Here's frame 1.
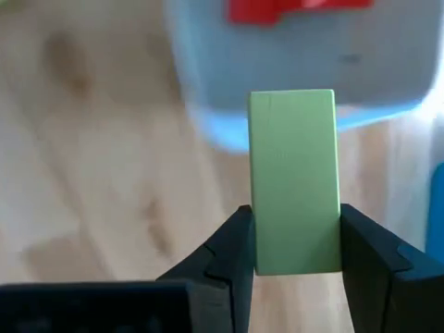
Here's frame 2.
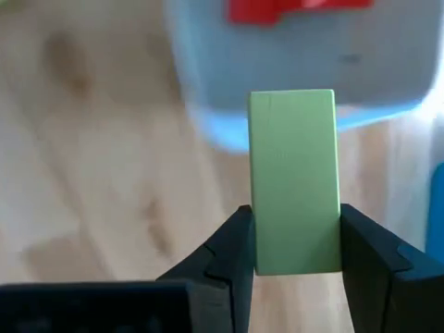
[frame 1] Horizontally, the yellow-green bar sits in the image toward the right.
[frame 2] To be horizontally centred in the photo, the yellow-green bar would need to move left.
